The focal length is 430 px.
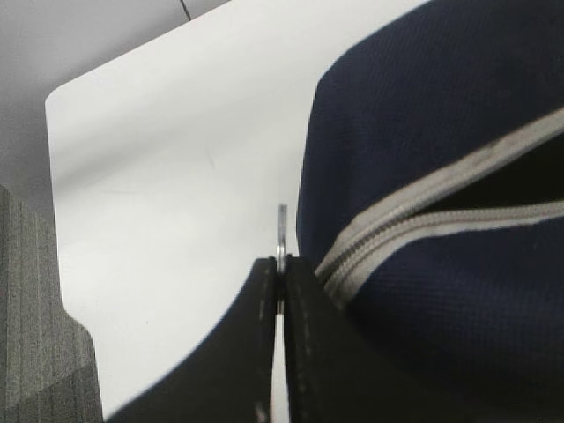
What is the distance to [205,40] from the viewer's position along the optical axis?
2.186ft

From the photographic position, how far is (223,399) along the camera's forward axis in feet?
0.197

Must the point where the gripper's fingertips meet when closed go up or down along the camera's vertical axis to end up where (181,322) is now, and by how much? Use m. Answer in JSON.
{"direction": "down", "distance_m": 0.080}

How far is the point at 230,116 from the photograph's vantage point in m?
0.527

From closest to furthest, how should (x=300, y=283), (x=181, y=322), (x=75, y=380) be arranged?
1. (x=300, y=283)
2. (x=181, y=322)
3. (x=75, y=380)

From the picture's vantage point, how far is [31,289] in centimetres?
155.0

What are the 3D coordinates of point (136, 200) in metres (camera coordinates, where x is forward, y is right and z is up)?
(0.471, -0.161, -0.006)

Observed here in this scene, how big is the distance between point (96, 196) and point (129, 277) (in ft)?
0.442

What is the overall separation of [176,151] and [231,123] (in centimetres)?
7.2

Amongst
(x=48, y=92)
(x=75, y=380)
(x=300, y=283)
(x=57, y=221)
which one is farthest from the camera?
(x=75, y=380)

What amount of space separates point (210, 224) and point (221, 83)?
0.240 metres

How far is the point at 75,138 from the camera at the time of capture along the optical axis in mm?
585

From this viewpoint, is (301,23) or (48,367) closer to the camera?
(301,23)

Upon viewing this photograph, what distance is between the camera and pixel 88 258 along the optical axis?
435mm

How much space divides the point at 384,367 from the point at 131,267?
0.381m

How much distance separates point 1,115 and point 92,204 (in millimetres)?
369

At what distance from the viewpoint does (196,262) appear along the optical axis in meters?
0.395

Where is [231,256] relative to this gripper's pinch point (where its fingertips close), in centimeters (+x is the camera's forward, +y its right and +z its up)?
(26.7, -4.7, -2.9)

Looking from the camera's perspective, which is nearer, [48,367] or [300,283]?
[300,283]

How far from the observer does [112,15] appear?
0.704 metres

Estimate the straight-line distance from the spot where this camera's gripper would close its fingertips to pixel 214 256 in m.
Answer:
0.281

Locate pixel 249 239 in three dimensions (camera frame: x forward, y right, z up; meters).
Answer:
(0.394, -0.032, -0.040)

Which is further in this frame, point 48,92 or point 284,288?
point 48,92

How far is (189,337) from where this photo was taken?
349mm

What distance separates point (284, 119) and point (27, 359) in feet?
4.354

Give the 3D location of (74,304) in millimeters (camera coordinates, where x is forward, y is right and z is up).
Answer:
(402, -194, -101)

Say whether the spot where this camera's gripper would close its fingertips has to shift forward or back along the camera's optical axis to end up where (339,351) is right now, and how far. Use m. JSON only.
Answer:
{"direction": "back", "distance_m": 0.047}
